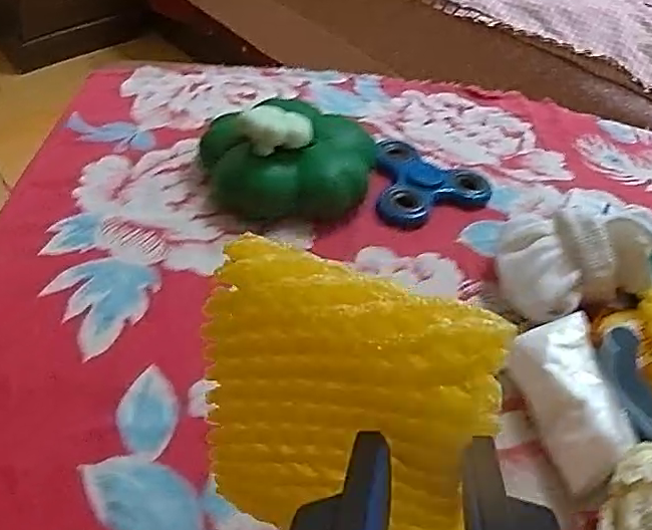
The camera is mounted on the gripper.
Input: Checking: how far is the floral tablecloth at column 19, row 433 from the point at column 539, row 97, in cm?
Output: 86.7 centimeters
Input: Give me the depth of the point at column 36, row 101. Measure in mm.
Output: 1400 millimeters
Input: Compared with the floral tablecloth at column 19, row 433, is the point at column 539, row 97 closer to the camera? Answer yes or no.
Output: no
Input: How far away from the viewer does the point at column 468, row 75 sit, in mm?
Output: 962 millimeters
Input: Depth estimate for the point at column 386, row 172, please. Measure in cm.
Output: 34.6 centimeters
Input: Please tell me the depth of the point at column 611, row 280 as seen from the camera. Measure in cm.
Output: 26.0 centimeters
